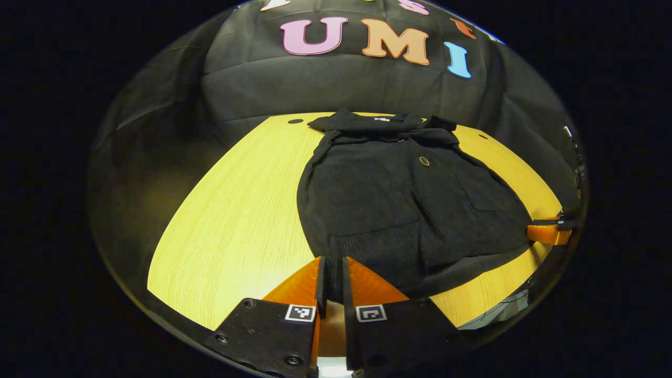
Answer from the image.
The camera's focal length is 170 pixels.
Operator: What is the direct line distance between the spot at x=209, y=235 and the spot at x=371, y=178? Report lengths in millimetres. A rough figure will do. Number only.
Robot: 225
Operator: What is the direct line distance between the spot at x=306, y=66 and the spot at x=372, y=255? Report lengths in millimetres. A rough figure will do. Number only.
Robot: 776
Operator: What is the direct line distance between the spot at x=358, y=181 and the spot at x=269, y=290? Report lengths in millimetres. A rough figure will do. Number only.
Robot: 178
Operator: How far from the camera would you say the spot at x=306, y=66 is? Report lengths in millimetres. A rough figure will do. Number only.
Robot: 507
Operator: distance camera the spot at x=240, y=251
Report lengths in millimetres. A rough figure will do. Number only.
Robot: 137
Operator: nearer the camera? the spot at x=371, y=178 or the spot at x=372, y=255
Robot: spot at x=372, y=255
